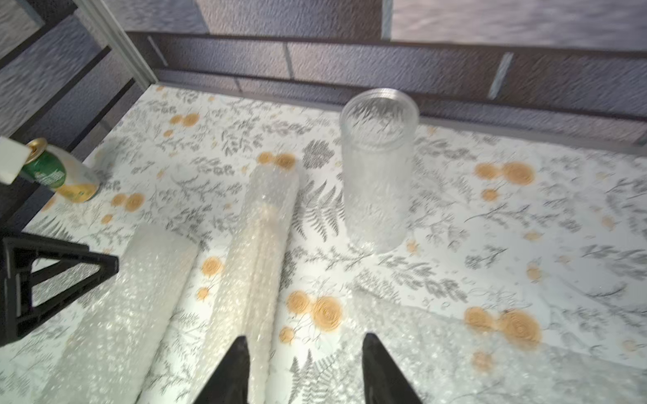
**In terms of distance to the camera, which is greater: pixel column 487, row 83 or pixel column 576, row 279? Reply in plain English.**
Comparing pixel column 487, row 83 with pixel column 576, row 279, the object at greater depth is pixel column 487, row 83.

**Can you tell how far pixel column 199, row 262 is from the camera? No need to be exact. Reply in plain English.**
In this image, the depth of pixel column 199, row 262 is roughly 0.42 meters.

**Checking: how far is pixel column 545, row 321 from pixel column 199, row 262? No need to be exact. Reply in plain English.**
Between pixel column 545, row 321 and pixel column 199, row 262, the distance is 0.45 meters.

